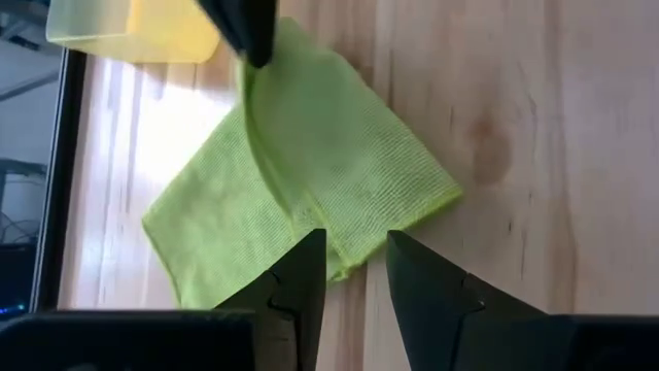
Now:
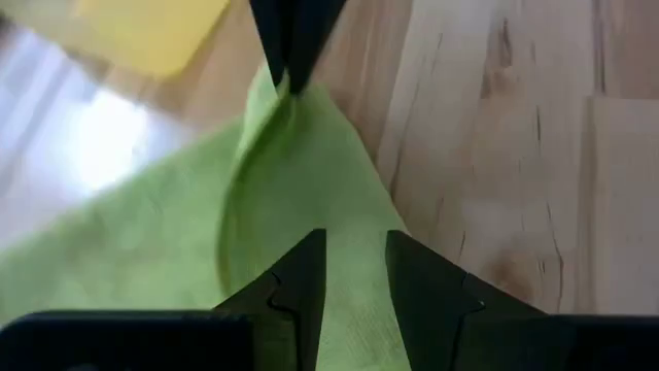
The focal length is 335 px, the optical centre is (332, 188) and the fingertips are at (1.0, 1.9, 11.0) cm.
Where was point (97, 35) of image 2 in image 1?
[149, 44]
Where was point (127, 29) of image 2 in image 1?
[167, 31]
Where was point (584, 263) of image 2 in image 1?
[552, 104]
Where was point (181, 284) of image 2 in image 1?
[258, 207]
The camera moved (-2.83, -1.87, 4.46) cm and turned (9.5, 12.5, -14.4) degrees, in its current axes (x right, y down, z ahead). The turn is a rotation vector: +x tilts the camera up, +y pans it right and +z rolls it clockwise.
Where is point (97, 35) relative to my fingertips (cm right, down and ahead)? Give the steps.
In image 1: (149, 44)
Lens distortion: small
Corrected for the turn = (149, 44) rotated by (-9.5, -12.5, 14.4) degrees = (99, 38)
Parallax in y = 38 - 35 = 3 px, too small to triangulate
Depth by eye: about 24.7 cm
Right of the camera: about -17.6 cm
Down from the camera: about -11.4 cm
Offset = (right, down, depth) - fingertips = (-17.6, -11.4, 24.7) - (1.0, 1.9, 11.0) = (-18.6, -13.3, 13.7) cm
Is that point where the fingertips would close? no
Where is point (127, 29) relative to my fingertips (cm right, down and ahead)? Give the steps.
In image 1: (167, 31)
Lens distortion: small
Corrected for the turn = (167, 31) rotated by (-9.5, -12.5, 14.4) degrees = (124, 33)
Parallax in y = 33 - 29 = 4 px, too small to triangulate
Depth by eye: about 24.0 cm
Right of the camera: about -14.9 cm
Down from the camera: about -11.6 cm
Offset = (right, down, depth) - fingertips = (-14.9, -11.6, 24.0) - (1.0, 1.9, 11.0) = (-15.9, -13.5, 13.0) cm
Is that point where the fingertips would close? no
